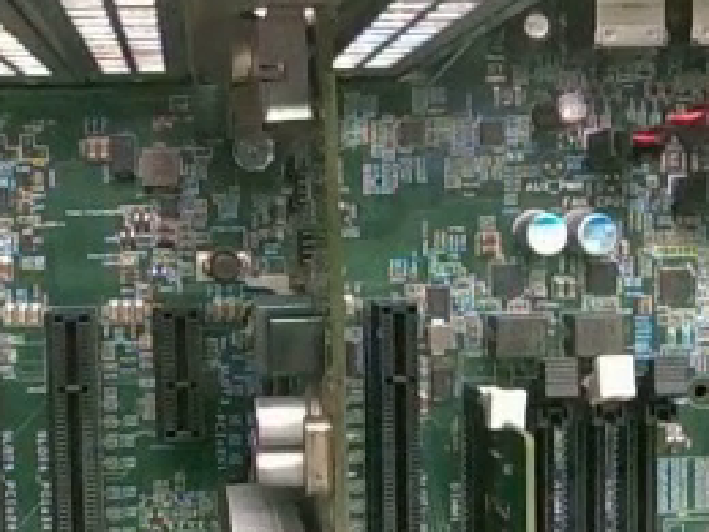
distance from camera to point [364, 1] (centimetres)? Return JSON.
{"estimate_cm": 14.4}
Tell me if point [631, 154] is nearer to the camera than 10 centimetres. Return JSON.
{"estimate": false}
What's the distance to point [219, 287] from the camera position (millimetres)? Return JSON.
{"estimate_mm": 209}
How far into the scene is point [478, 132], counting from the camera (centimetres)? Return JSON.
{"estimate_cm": 21.6}
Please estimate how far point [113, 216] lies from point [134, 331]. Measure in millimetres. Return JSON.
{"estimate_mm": 23}
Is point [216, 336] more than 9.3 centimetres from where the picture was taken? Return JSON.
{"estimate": true}
